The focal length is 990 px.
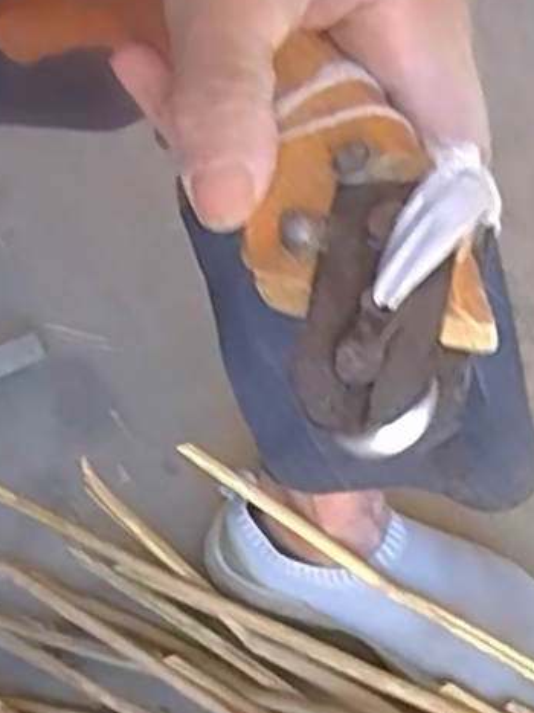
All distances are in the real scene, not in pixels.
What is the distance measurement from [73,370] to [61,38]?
0.54 metres

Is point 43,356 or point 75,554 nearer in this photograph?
point 75,554

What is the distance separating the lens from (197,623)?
666 mm

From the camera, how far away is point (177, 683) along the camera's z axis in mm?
634

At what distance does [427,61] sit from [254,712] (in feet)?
1.60

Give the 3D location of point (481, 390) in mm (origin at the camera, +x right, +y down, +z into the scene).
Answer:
(106, 17, 488)

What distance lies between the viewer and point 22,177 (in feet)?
3.05

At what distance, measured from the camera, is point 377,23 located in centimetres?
23.4

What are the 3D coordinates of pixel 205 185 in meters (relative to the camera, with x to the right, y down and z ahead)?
(-0.014, -0.039, 0.232)

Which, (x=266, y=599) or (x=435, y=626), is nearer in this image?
(x=435, y=626)

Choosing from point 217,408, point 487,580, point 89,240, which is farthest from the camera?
point 89,240

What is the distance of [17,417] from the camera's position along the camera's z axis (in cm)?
80.3

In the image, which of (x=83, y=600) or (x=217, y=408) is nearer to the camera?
(x=83, y=600)

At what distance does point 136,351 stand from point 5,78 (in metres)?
0.37

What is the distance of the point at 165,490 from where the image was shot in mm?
763

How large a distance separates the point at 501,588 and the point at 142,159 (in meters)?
0.52

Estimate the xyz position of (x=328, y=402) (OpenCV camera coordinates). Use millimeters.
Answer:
(13, 10, 204)

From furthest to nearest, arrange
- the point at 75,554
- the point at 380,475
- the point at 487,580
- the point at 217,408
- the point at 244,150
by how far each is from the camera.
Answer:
the point at 217,408 > the point at 75,554 > the point at 487,580 > the point at 380,475 > the point at 244,150

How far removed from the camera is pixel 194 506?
0.76 metres

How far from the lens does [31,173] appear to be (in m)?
0.94

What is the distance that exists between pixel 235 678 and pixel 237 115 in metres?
0.50

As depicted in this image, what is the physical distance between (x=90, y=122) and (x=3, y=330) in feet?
1.25

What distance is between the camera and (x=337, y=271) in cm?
21.5
